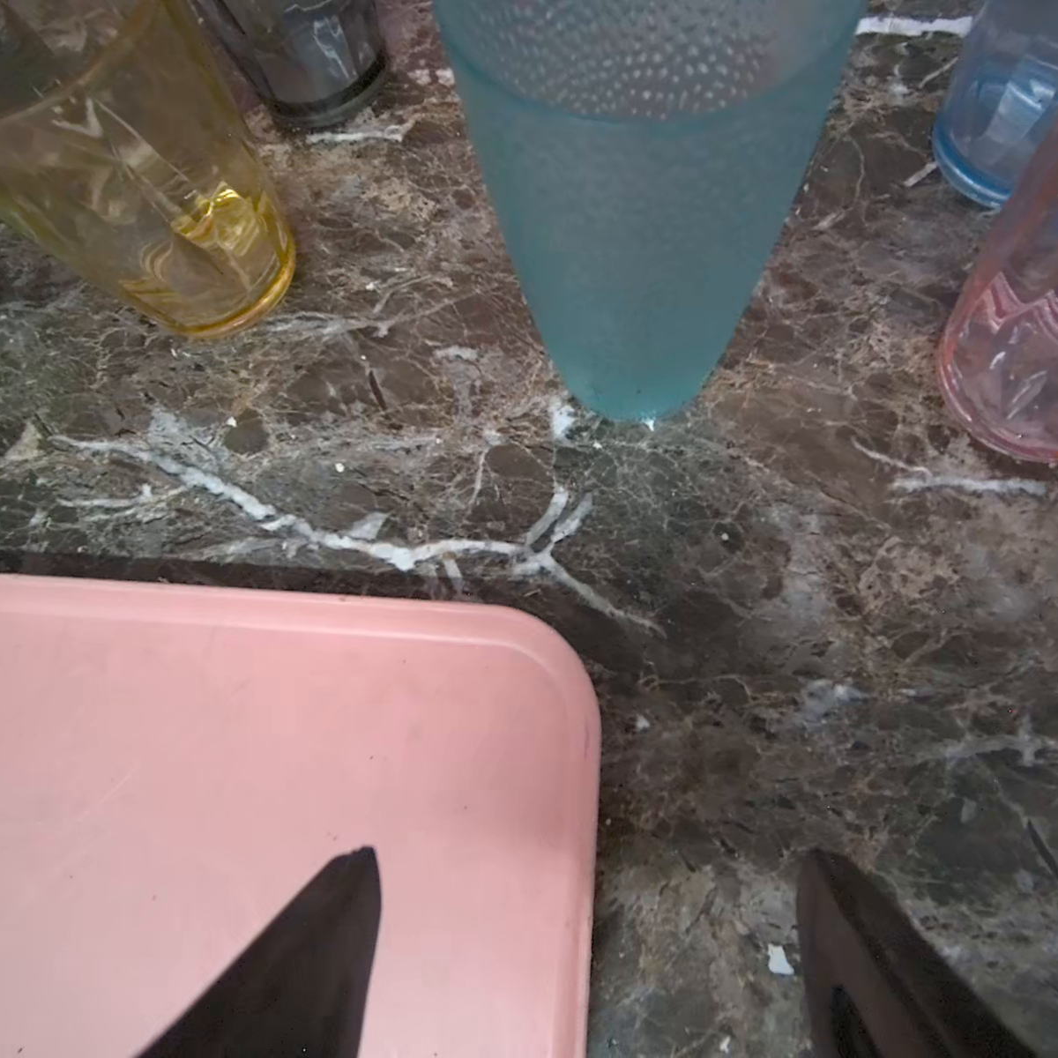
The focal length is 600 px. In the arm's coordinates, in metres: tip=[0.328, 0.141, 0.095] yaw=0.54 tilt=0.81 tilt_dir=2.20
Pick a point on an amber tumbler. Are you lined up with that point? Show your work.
Amber tumbler: pixel (64, 104)
Where the gripper would land if it went straight down: (601, 839)
Error right in the picture ≈ -0.121 m
Error up in the picture ≈ 0.158 m
Picture right, in the arm's axes = (cos(yaw), sin(yaw)) = (cos(0.54), sin(0.54)) = (0.858, 0.514)
Picture up, in the arm's axes = (-sin(yaw), cos(yaw)) = (-0.514, 0.858)
Move = error right * picture right + error up * picture up = -0.121 * (0.858, 0.514) + 0.158 * (-0.514, 0.858) = (-0.185, 0.073) m
New position = tip + move = (0.328, 0.141) + (-0.185, 0.073) = (0.143, 0.214) m
Length of the move = sqrt((-0.185)^2 + 0.073^2) = 0.199 m
Lined up (within 0.02 m)? 0.199 >= 0.02, so no
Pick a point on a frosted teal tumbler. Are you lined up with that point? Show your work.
Frosted teal tumbler: pixel (646, 112)
Where the gripper would land if it went straight down: (601, 839)
Error right in the picture ≈ 0.015 m
Error up in the picture ≈ 0.110 m
Picture right, in the arm's axes = (cos(yaw), sin(yaw)) = (cos(0.54), sin(0.54)) = (0.858, 0.514)
Picture up, in the arm's axes = (-sin(yaw), cos(yaw)) = (-0.514, 0.858)
Move = error right * picture right + error up * picture up = 0.015 * (0.858, 0.514) + 0.110 * (-0.514, 0.858) = (-0.044, 0.102) m
New position = tip + move = (0.328, 0.141) + (-0.044, 0.102) = (0.284, 0.243) m
Length of the move = sqrt((-0.044)^2 + 0.102^2) = 0.111 m
Lined up (within 0.02 m)? 0.111 >= 0.02, so no
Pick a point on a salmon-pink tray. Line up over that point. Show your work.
Salmon-pink tray: pixel (58, 777)
Where the gripper would land if it went straight down: (601, 839)
Error right in the picture ≈ -0.169 m
Error up in the picture ≈ 0.015 m
Picture right, in the arm's axes = (cos(yaw), sin(yaw)) = (cos(0.54), sin(0.54)) = (0.858, 0.514)
Picture up, in the arm's axes = (-sin(yaw), cos(yaw)) = (-0.514, 0.858)
Move = error right * picture right + error up * picture up = -0.169 * (0.858, 0.514) + 0.015 * (-0.514, 0.858) = (-0.153, -0.074) m
New position = tip + move = (0.328, 0.141) + (-0.153, -0.074) = (0.175, 0.067) m
Length of the move = sqrt((-0.153)^2 + (-0.074)^2) = 0.170 m
Lined up to begin with (within 0.02 m)? 0.170 >= 0.02, so no
